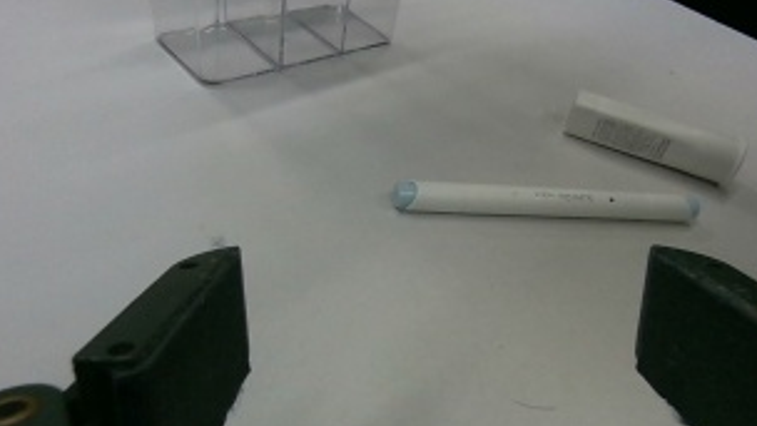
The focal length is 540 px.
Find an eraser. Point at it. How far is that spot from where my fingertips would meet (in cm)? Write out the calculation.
Where the fingertips would meet: pixel (446, 275), depth ≈ 11.4 cm
Eraser: pixel (656, 135), depth ≈ 28.0 cm
Ahead = object depth − fingertip depth = 28.0 − 11.4 = 16.6 cm
Right of the fingertips ≈ 12.3 cm
Down from the fingertips ≈ -6.2 cm
Straight-line distance = √(ahead² + right² + down²) = √(16.6² + 12.3² + (-6.2)²) = 21.6 cm
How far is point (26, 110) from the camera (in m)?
0.23
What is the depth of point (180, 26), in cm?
26.0
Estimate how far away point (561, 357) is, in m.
0.19
